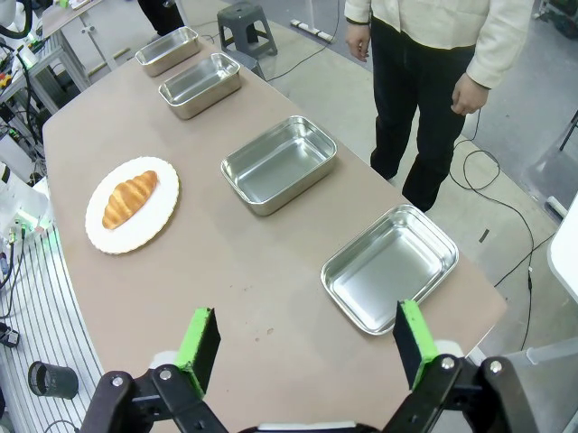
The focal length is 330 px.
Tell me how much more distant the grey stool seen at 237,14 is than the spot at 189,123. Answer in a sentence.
It's 134.8 cm farther away.

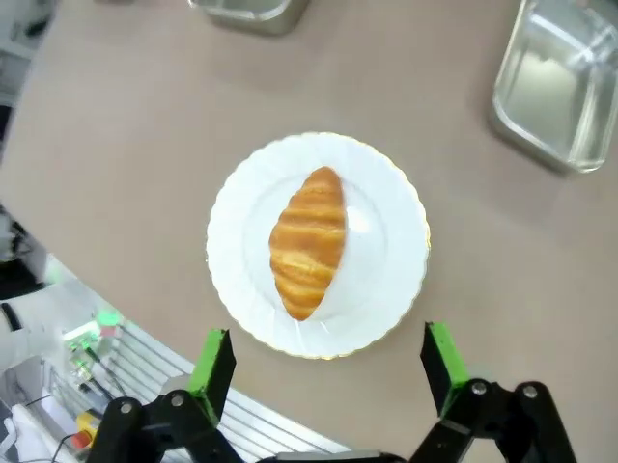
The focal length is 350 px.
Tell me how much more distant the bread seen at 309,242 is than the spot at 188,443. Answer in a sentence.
It's 22.8 cm farther away.

